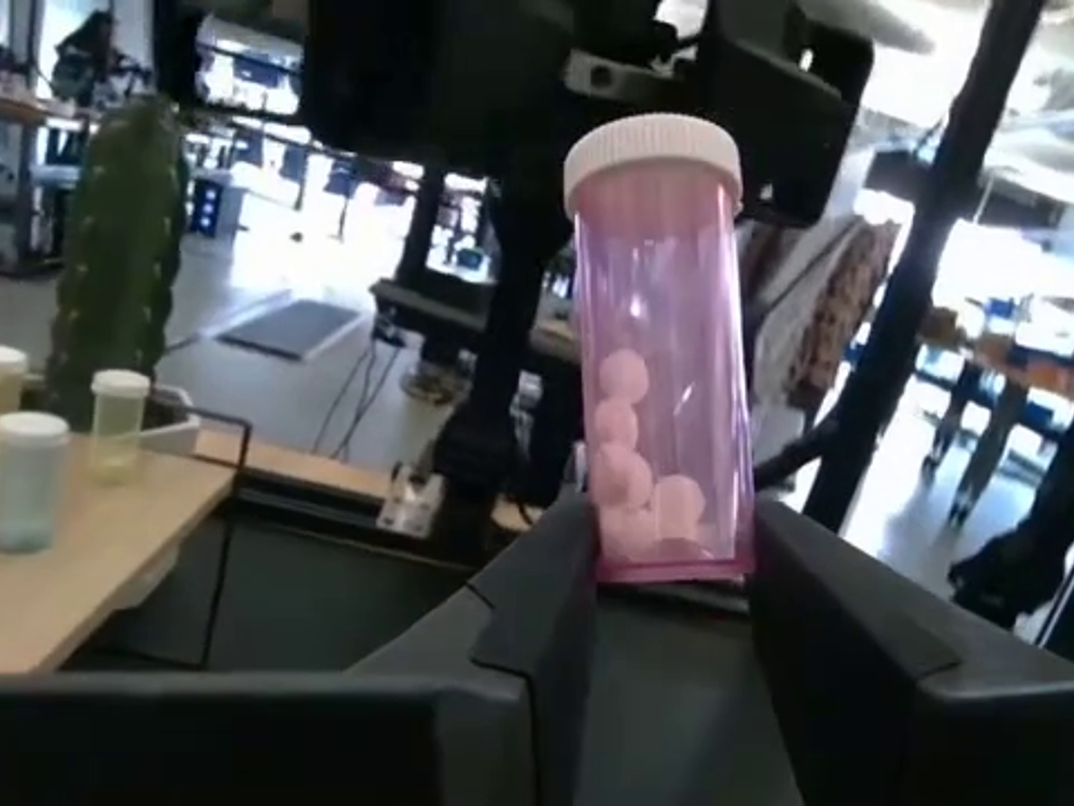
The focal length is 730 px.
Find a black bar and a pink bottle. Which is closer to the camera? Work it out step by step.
Black bar: at (887, 366), depth ~ 71.2 cm
Pink bottle: at (652, 166), depth ~ 10.5 cm
Comparison: 10.5 < 71.2
Answer: pink bottle
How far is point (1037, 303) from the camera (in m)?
4.623
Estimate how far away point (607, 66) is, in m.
0.188
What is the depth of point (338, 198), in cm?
488.8
